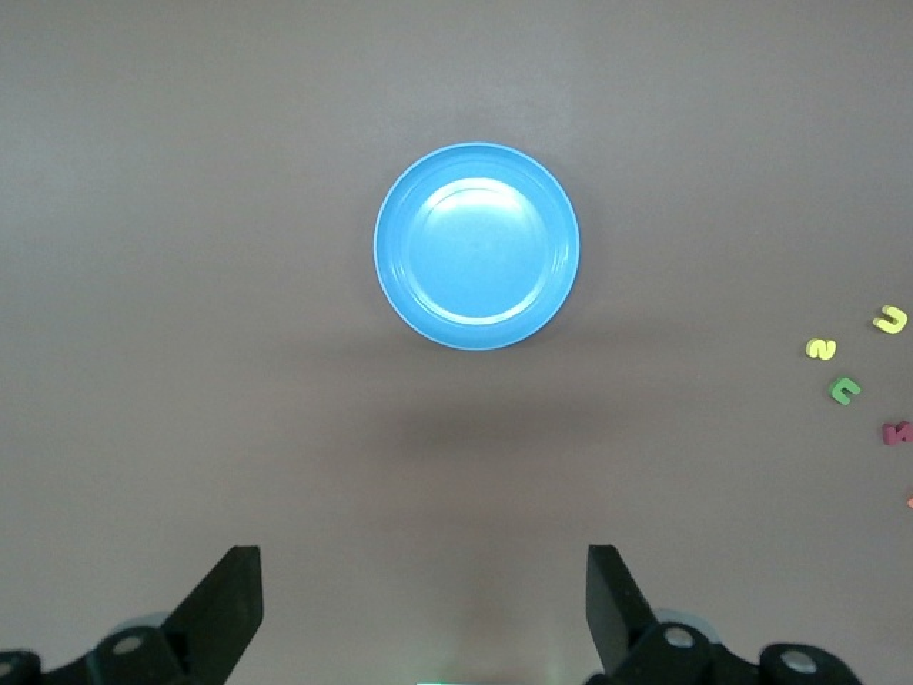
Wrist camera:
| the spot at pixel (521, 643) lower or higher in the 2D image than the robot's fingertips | lower |
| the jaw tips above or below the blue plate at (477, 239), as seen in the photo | below |
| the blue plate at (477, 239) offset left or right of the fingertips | 2.6 centimeters right |
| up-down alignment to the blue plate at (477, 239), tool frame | 13.6 centimeters up |
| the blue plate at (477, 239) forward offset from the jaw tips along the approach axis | 39.2 centimeters |
